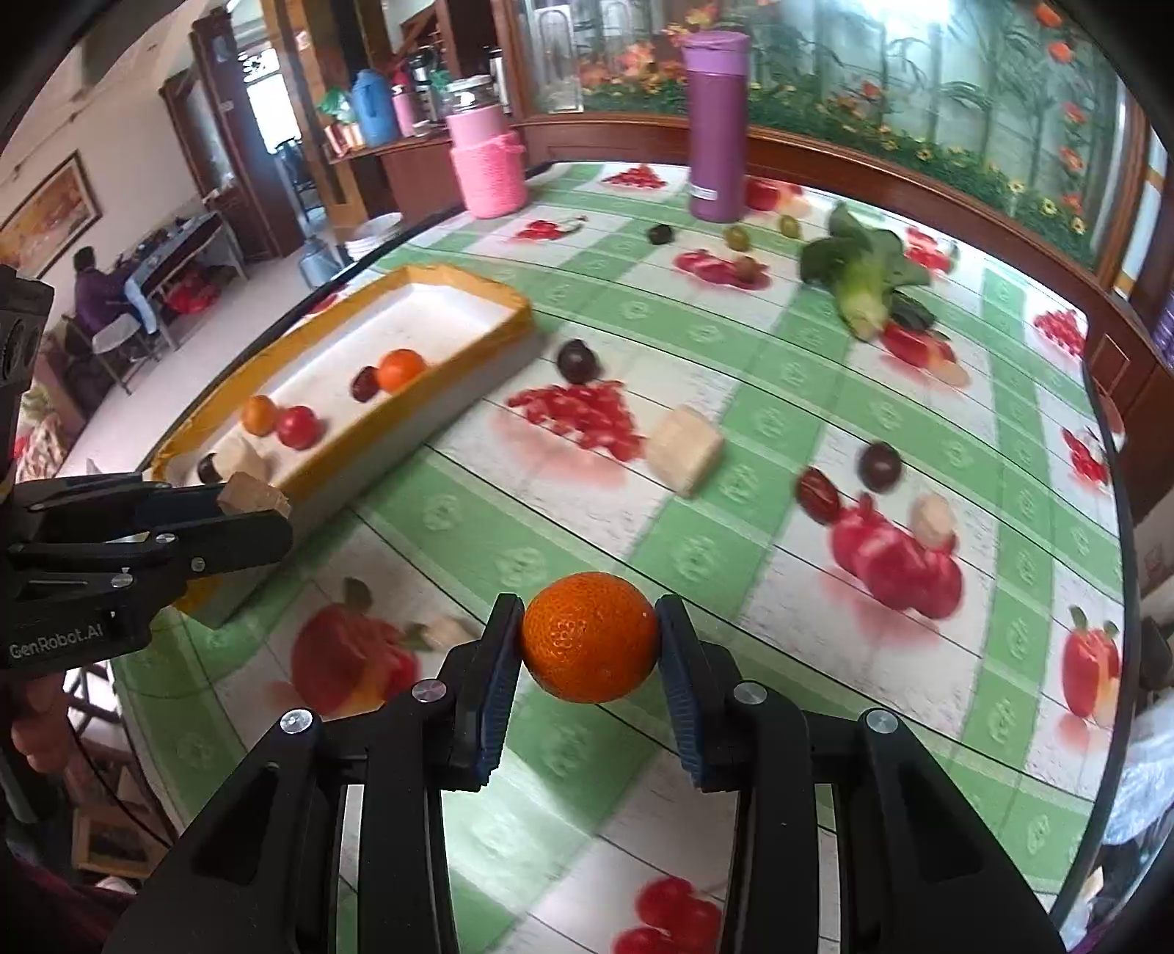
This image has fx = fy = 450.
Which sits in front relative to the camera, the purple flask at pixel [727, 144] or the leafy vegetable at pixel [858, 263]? leafy vegetable
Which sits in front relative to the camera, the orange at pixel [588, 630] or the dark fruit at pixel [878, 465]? orange
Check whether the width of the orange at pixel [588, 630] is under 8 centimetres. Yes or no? yes
